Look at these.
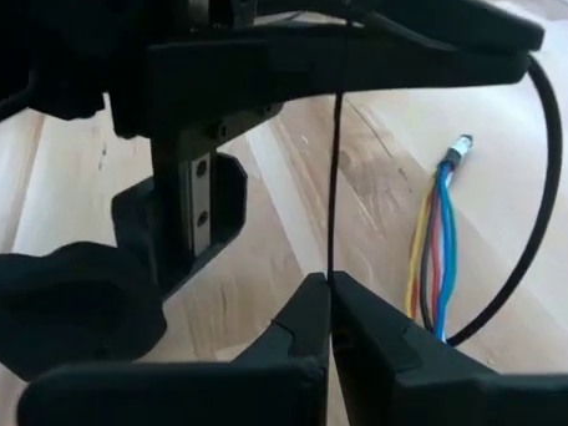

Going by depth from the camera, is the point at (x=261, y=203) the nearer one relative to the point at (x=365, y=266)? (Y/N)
N
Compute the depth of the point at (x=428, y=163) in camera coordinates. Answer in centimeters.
Around 23.0 centimeters
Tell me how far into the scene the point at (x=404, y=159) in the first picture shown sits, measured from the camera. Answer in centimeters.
Around 23.4 centimeters
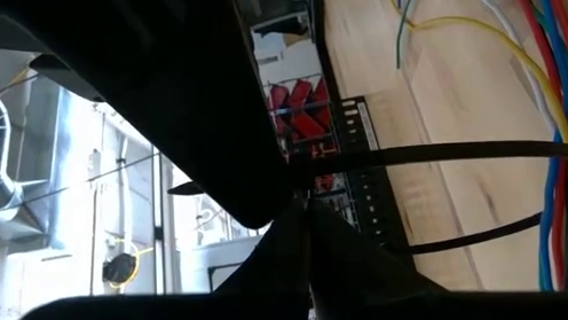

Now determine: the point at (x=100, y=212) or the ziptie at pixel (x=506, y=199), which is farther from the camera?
The point at (x=100, y=212)
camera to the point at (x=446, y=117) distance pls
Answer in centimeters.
Around 23.6 centimeters
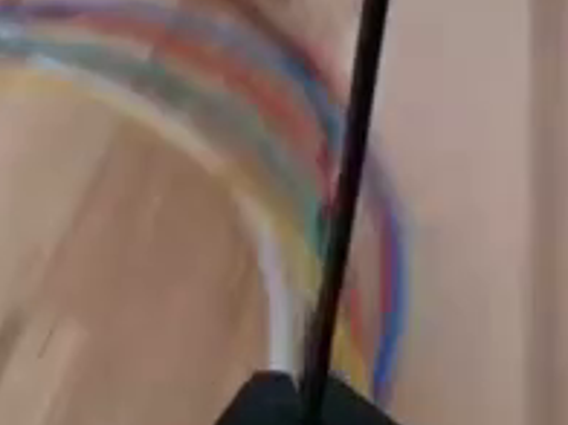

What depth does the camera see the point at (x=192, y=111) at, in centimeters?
Around 24.6 centimeters
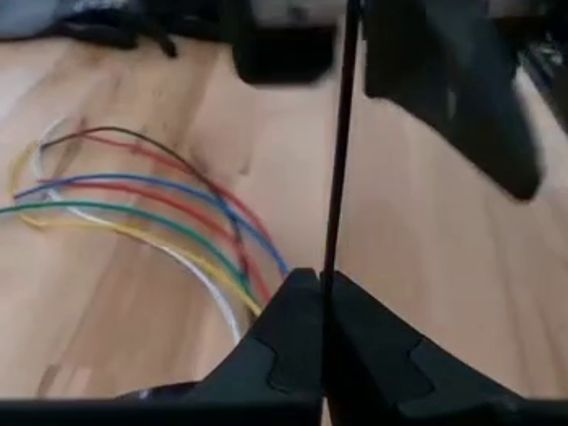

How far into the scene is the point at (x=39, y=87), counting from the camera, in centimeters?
Around 38.5 centimeters
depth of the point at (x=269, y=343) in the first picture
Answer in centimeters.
Around 6.6 centimeters
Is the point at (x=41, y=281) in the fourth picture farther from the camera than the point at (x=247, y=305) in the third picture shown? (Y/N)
Y
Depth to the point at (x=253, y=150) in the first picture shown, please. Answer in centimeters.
Around 24.8 centimeters
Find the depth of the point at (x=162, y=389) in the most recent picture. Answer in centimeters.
Around 19.1 centimeters
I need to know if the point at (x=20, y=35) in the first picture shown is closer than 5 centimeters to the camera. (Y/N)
N
